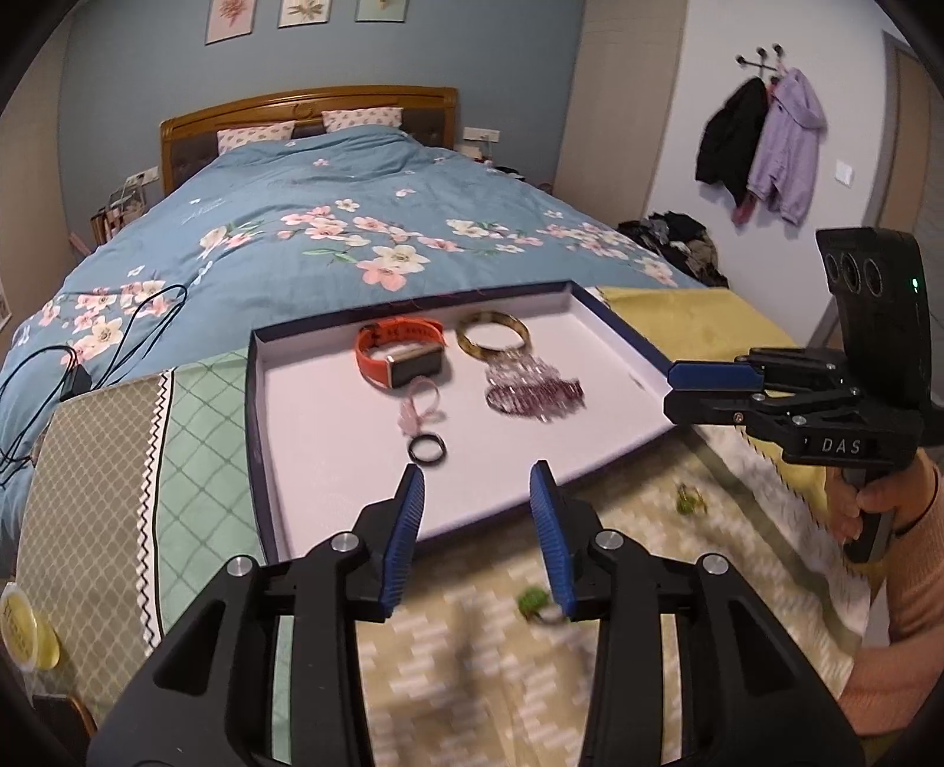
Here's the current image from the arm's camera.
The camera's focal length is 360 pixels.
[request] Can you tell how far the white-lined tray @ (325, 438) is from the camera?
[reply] 8.2 in
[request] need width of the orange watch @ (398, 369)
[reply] 2.5 in
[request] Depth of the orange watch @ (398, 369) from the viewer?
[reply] 9.3 in
